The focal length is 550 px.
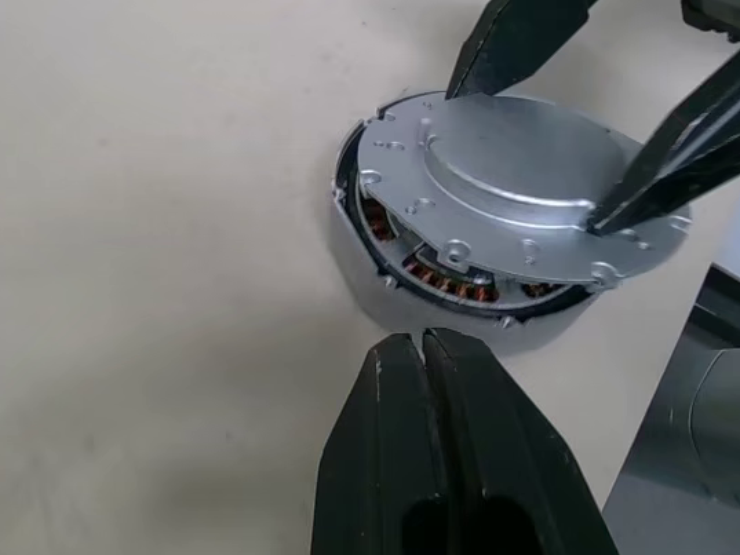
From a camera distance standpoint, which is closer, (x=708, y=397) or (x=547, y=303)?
(x=547, y=303)

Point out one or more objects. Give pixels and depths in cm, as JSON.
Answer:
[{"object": "motor housing", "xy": [469, 287], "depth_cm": 15.0}]

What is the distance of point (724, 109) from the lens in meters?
0.120

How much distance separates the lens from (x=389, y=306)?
160 mm

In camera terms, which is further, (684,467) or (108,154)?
(684,467)

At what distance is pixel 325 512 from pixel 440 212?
0.092 metres

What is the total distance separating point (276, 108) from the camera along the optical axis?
0.199m

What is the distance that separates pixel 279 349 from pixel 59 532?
0.219 ft

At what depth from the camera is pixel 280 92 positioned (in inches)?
8.00

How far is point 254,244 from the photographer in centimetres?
16.8

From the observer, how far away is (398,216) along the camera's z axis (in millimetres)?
139

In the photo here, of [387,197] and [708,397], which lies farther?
[708,397]

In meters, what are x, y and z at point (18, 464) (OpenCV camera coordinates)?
(-0.084, 0.045, 0.126)

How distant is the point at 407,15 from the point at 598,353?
0.532 ft

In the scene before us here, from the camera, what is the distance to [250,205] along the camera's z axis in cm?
17.5

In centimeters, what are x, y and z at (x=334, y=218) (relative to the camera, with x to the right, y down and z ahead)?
(-1.2, -1.9, 17.7)

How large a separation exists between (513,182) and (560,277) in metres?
0.028

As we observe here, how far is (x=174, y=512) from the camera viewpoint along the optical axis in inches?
4.95
